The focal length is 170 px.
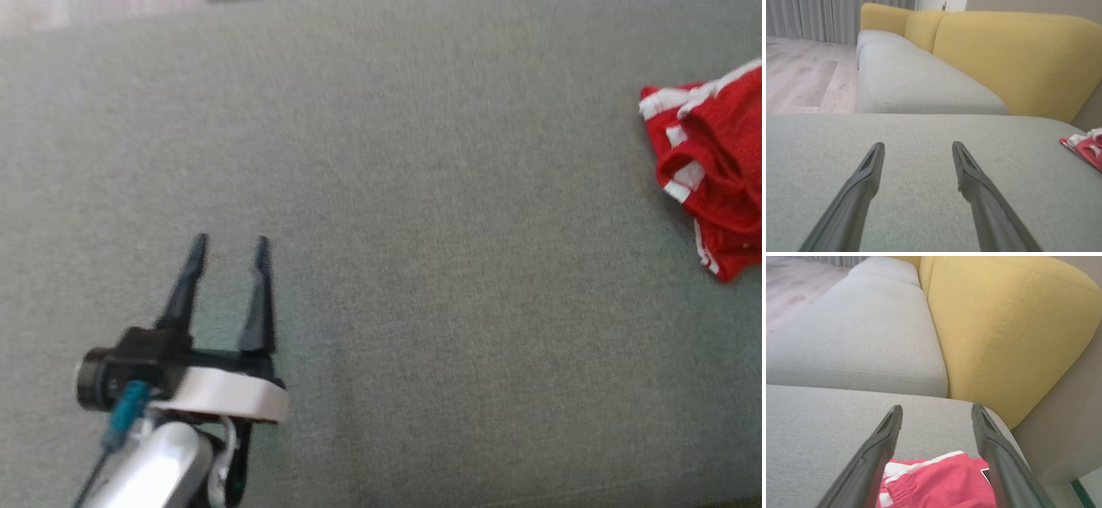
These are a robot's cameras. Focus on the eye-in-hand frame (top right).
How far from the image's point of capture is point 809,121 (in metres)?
0.280

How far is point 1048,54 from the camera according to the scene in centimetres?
63.6

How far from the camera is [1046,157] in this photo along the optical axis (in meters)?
0.324

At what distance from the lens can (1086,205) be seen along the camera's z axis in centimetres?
24.1

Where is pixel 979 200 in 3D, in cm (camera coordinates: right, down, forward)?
(1.9, 3.1, 7.2)

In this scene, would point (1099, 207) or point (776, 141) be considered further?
point (1099, 207)

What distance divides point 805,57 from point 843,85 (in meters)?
1.022

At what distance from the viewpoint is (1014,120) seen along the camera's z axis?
48.1 centimetres

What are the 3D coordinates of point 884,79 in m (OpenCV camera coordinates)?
(-0.184, -0.174, 0.621)

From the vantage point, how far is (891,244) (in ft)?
0.471

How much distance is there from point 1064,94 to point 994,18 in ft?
1.732

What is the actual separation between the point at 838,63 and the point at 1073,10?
2.044 m

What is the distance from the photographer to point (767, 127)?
242mm

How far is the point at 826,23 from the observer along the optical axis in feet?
9.252

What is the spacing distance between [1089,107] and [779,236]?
1.060 m

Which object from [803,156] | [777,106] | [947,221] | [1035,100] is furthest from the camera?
[777,106]

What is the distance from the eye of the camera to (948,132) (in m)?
0.328

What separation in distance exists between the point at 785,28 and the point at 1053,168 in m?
3.989

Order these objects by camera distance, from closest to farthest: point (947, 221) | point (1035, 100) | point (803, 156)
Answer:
point (947, 221) → point (803, 156) → point (1035, 100)

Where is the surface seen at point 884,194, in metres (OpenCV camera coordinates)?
(-0.055, 0.076, 0.183)

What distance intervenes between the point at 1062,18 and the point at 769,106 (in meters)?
1.492

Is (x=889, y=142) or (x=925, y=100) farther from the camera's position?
(x=925, y=100)
